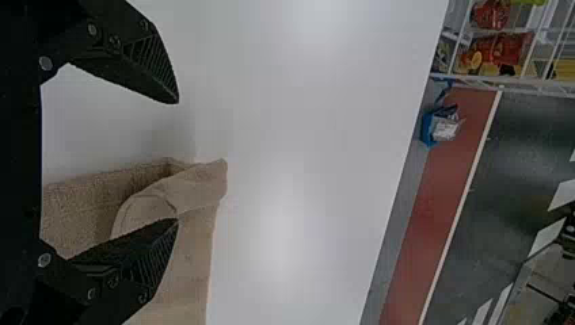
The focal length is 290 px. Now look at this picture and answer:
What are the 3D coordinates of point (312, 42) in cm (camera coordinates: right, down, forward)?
(2.9, -13.7, 33.9)

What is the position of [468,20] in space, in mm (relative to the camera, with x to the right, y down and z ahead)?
(793, -616, 1274)

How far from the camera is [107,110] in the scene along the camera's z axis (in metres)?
0.245

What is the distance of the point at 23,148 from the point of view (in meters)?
0.085

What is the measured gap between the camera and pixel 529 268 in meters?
5.363

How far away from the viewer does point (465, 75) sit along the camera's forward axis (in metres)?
1.313

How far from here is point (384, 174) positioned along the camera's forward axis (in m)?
0.502

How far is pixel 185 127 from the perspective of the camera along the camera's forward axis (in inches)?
11.25

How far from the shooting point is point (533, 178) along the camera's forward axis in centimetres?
393.7

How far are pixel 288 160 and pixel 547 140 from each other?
4.769m

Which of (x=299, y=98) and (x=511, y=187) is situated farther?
(x=511, y=187)

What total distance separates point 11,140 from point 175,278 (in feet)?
0.900

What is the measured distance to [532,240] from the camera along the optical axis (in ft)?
16.561

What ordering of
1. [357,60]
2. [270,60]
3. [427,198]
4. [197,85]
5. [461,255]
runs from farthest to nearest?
[461,255] → [427,198] → [357,60] → [270,60] → [197,85]

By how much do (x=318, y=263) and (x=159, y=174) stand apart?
0.304 meters

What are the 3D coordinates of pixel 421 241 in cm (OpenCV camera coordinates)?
(116.4, 70.4, 254.9)

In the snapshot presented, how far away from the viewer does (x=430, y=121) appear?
1.905 m

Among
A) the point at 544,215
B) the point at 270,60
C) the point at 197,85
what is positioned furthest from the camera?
the point at 544,215

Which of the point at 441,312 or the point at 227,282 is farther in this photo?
the point at 441,312

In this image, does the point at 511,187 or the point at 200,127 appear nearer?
the point at 200,127

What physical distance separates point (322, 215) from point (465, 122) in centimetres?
237.2

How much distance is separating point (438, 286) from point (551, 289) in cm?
534.9

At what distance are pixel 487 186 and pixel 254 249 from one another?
3.400m
